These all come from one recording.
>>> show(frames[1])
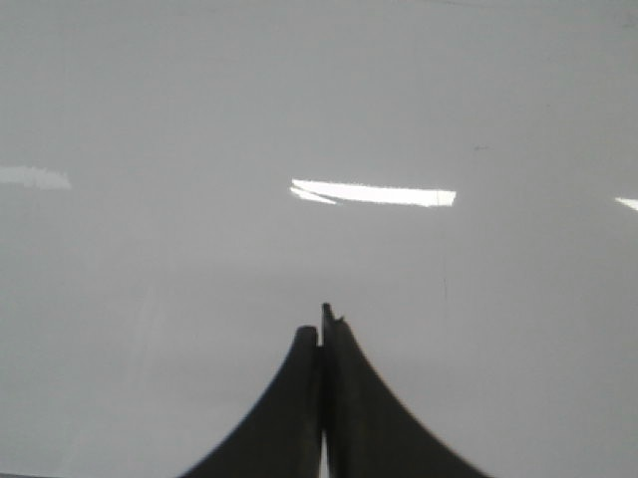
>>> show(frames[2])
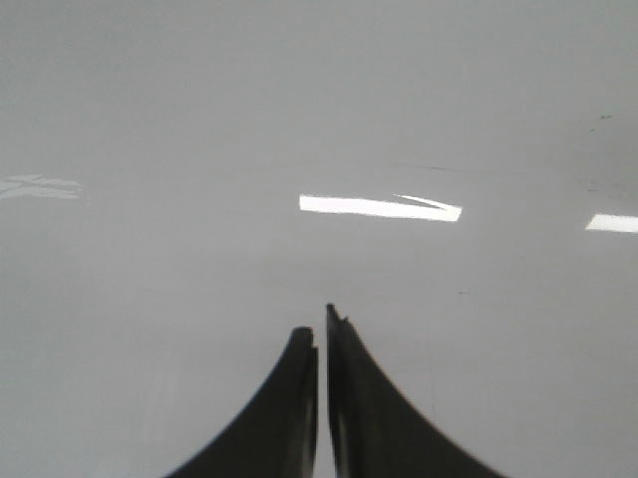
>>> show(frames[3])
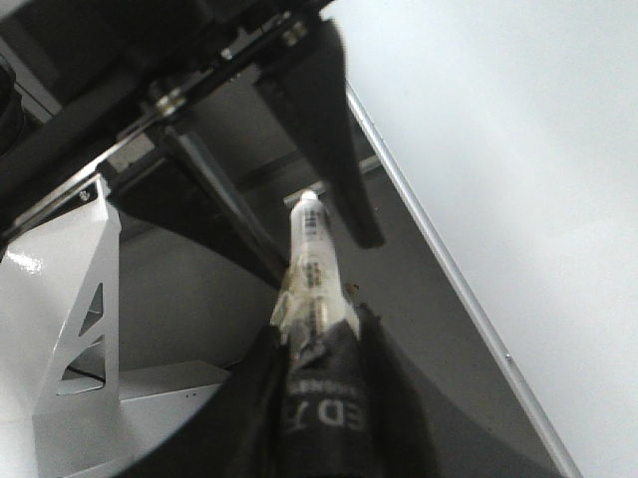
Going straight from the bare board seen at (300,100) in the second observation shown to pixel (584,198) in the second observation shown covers 24 centimeters.
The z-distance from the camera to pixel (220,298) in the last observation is 126 centimeters.
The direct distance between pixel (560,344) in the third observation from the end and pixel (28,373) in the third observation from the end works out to 38 centimeters.
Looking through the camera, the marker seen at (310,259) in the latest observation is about 15 centimeters away.
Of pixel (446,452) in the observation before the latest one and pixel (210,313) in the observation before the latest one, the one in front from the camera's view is pixel (446,452) in the observation before the latest one.
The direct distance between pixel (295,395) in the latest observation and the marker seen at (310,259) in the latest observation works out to 7 centimeters.
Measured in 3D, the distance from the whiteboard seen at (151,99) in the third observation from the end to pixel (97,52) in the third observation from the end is 5 centimeters.
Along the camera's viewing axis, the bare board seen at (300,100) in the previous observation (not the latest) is 40 centimeters out.
